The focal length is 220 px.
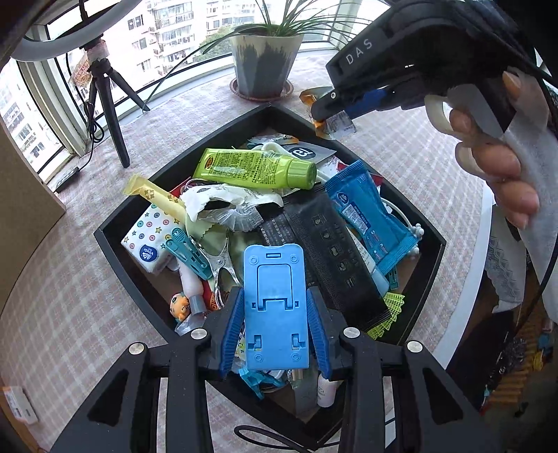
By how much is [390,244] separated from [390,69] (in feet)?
0.592

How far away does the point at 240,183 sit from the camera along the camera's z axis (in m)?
0.215

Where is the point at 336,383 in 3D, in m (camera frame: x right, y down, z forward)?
(0.060, 0.148, 0.170)

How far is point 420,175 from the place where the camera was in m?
0.347

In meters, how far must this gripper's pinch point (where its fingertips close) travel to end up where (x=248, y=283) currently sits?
0.028

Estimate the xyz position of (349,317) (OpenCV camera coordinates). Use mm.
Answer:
(60, 67, 160)

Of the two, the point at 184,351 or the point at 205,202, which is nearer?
the point at 184,351

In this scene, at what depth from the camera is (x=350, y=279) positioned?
0.168m

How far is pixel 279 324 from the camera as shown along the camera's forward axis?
0.105 metres

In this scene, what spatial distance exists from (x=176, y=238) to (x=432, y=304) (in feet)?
1.155

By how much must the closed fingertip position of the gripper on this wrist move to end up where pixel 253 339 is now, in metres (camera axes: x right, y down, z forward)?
(-0.011, 0.020, -0.027)

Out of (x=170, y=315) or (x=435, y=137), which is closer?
(x=170, y=315)

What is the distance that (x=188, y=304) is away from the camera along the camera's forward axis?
7.07 inches

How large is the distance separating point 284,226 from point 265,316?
3.58 inches

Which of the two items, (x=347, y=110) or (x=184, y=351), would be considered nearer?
(x=184, y=351)

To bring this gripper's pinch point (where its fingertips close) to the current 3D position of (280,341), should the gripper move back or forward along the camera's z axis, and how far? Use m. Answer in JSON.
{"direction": "back", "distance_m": 0.028}

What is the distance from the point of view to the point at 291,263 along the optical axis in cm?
11.5

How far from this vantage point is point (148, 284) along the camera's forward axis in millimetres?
209

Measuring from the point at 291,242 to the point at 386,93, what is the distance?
15.1 cm

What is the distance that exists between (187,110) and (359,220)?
355mm

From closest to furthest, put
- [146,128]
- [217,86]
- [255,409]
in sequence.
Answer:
[255,409] < [146,128] < [217,86]

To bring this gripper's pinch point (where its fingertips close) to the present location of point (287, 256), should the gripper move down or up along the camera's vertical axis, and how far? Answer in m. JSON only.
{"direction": "up", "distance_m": 0.023}

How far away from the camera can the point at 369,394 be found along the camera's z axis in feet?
0.148

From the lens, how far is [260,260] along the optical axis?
11.3 centimetres

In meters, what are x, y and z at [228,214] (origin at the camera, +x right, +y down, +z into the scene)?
(-0.037, -0.017, 0.165)

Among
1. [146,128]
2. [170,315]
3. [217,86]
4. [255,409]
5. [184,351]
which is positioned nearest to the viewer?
[184,351]

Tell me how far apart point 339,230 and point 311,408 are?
0.200 m
